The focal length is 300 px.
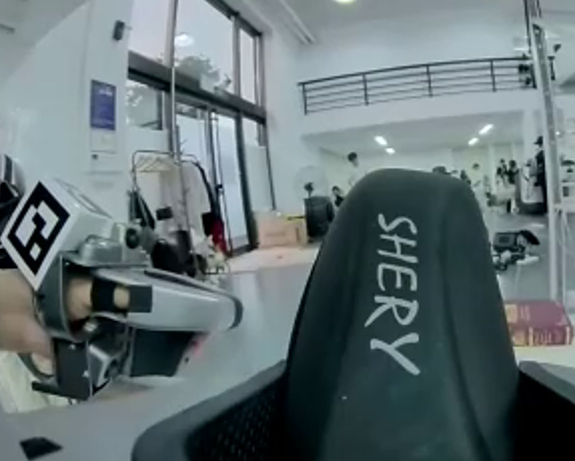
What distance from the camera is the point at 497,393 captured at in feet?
0.22

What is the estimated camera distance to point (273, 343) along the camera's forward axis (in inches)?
76.10

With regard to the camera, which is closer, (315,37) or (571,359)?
(571,359)

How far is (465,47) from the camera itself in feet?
14.67

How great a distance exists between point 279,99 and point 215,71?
149.8 centimetres

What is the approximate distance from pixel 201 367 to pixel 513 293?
2.06 meters

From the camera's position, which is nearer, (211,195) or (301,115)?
(211,195)

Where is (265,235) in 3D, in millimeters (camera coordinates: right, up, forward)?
(-352, -80, 5074)

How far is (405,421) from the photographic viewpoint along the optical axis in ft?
0.22

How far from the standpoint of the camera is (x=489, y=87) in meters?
4.43

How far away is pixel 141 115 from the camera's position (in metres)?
3.43

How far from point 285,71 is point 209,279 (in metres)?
4.22

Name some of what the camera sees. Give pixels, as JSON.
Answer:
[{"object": "glasses case", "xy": [395, 401]}]

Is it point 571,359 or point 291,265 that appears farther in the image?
point 291,265

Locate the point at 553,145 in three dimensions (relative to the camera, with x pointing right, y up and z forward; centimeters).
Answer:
(84.1, 28.6, 69.6)

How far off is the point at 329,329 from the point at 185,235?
3.51 m

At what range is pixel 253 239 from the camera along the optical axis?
513.3cm

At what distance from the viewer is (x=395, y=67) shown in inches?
201.27
